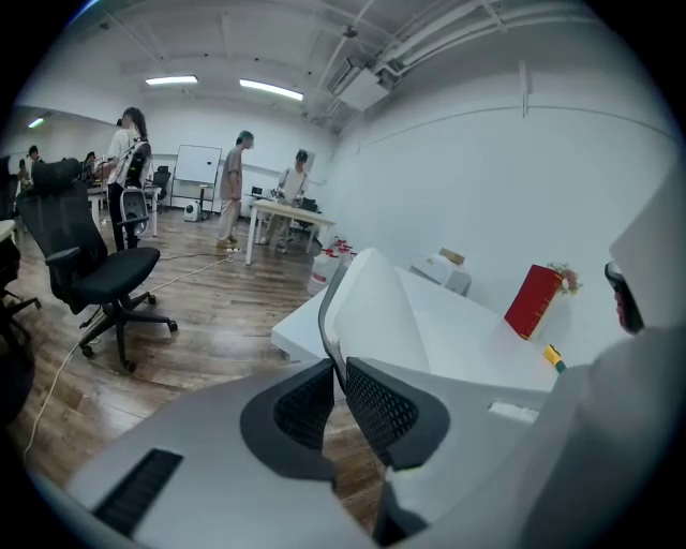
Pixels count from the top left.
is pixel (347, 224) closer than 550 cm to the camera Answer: Yep.
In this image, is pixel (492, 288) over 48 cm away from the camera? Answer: Yep.
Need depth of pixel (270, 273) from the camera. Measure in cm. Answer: About 196.5 cm.
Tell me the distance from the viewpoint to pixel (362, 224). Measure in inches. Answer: Looks like 88.1 in.
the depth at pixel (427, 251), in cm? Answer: 125.8 cm.
